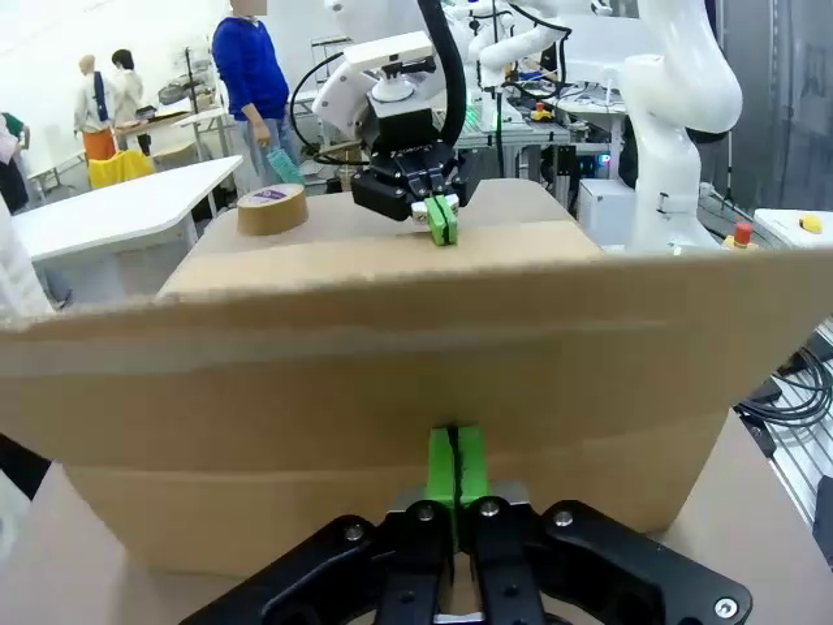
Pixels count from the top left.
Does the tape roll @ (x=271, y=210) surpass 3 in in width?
Yes.
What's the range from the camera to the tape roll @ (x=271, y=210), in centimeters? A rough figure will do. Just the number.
69
